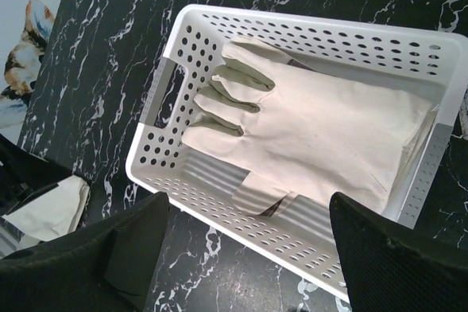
Q: After a horizontal flip (left swapped with right), which half of the image would the part of the fabric near [313, 134] be in, left or right?
A: left
Q: If the image is split into two equal columns numbered 0 and 1 from the left, which holds the fabric near [313, 134], column 1 or column 0?
A: column 1
